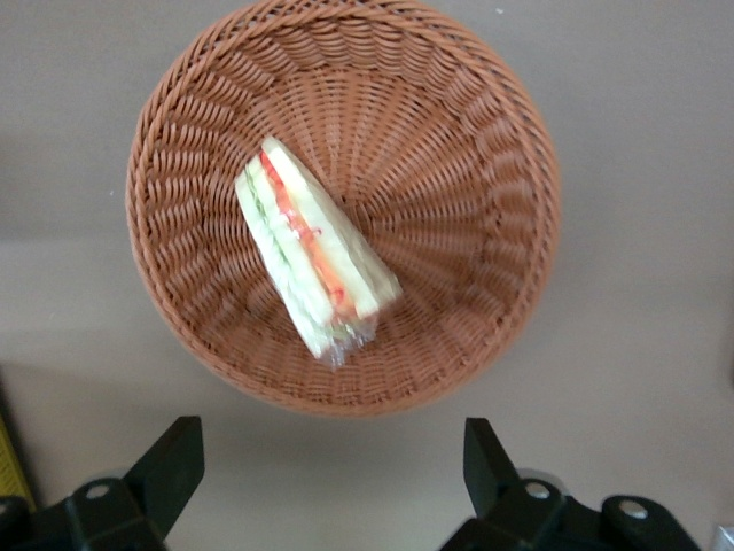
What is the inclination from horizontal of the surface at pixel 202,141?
about 62°
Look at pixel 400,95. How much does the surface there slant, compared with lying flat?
about 14°
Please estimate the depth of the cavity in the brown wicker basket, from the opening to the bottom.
about 0.04 meters
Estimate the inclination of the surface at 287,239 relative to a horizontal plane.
about 45°
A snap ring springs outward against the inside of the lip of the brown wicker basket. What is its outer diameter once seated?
about 0.28 meters
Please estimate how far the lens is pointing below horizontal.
about 71°
